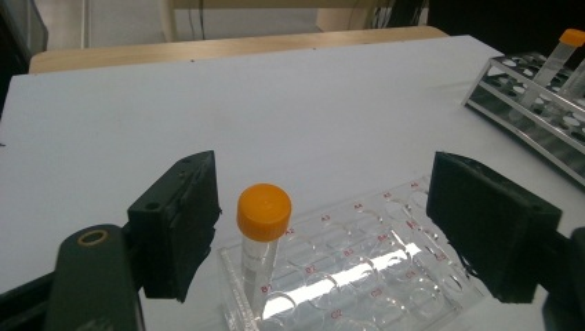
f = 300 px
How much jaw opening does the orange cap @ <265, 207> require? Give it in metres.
0.020m.
